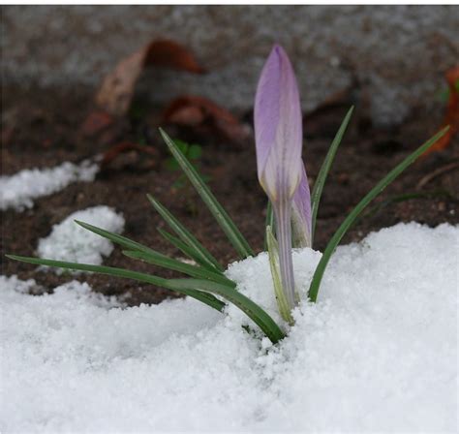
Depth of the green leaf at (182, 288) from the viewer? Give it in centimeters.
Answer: 39.7
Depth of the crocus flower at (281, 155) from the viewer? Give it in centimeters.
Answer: 37.5
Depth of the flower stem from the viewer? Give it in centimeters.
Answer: 40.2
